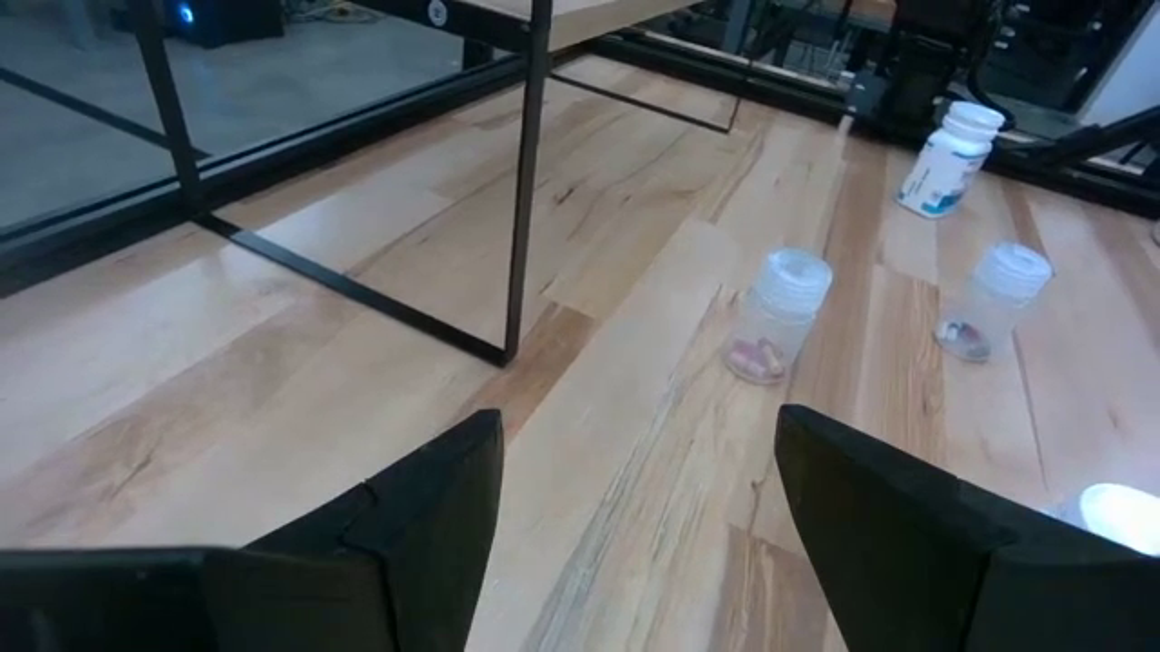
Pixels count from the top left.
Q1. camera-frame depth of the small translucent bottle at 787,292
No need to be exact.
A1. 26 cm

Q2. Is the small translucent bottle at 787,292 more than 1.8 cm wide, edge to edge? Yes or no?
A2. Yes

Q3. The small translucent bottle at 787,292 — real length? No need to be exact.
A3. 7 cm

